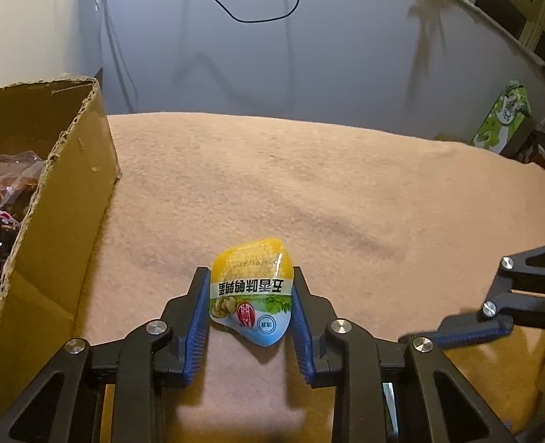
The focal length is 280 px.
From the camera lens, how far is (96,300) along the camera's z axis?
0.109 m

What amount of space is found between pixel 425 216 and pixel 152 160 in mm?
194

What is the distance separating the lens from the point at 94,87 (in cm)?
10.2

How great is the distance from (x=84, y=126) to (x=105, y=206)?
54 millimetres

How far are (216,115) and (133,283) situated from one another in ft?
0.451

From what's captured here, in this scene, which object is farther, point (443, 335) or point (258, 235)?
point (258, 235)

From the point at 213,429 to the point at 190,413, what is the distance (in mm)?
12

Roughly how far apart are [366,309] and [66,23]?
55.3cm

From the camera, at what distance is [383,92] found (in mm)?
623

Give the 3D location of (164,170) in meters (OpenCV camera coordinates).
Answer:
(-0.067, -0.031, 0.159)

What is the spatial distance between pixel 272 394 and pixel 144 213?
114 millimetres

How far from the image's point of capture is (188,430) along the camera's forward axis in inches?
3.45

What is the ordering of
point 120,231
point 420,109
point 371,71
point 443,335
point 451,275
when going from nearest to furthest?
point 443,335, point 120,231, point 451,275, point 371,71, point 420,109

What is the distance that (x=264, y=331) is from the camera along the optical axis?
10.1 cm

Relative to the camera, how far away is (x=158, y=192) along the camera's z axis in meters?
0.150

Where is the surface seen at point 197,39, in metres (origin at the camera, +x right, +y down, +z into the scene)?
(-0.153, -0.383, 0.473)

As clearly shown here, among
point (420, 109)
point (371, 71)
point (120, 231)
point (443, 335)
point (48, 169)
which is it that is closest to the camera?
point (48, 169)

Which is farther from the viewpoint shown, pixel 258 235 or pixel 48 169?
pixel 258 235

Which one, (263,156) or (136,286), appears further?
(263,156)

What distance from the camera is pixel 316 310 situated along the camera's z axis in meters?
0.090

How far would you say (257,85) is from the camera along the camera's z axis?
590 mm

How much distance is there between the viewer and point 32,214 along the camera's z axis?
0.066 m

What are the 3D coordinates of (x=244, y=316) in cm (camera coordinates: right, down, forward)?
(-1.0, 3.7, 10.2)
